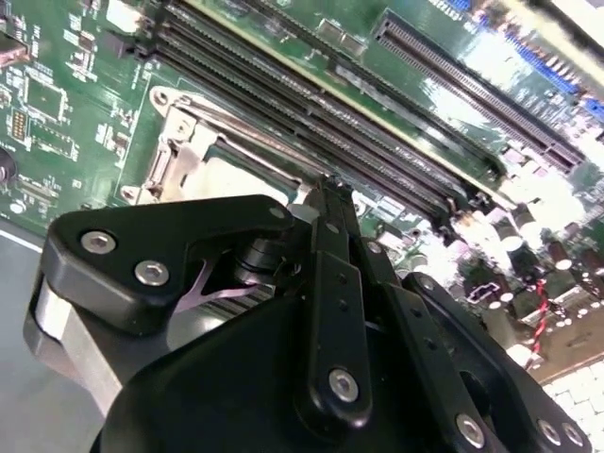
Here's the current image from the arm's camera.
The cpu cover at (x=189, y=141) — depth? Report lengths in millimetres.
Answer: 156 millimetres
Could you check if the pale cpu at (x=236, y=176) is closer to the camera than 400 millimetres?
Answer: yes
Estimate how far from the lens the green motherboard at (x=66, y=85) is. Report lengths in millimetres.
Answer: 153 millimetres
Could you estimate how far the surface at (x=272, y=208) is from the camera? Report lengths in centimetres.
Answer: 11.4 centimetres
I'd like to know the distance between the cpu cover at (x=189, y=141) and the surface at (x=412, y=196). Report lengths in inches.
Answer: 3.8 inches
